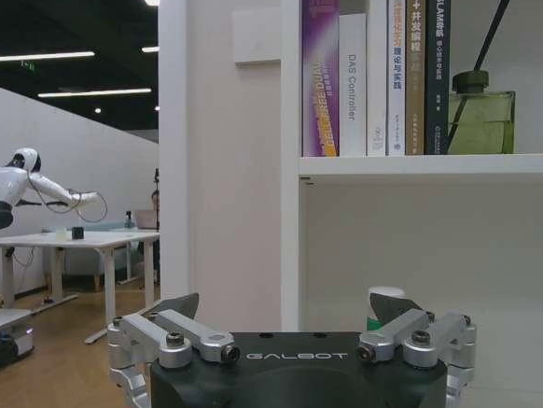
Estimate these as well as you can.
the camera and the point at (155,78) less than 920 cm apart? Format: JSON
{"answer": true}
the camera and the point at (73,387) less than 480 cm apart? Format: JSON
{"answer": true}
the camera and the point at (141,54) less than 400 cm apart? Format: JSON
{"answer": false}
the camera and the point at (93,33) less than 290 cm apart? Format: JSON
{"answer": false}
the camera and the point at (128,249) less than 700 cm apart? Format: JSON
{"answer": true}
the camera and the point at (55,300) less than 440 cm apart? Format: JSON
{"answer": true}
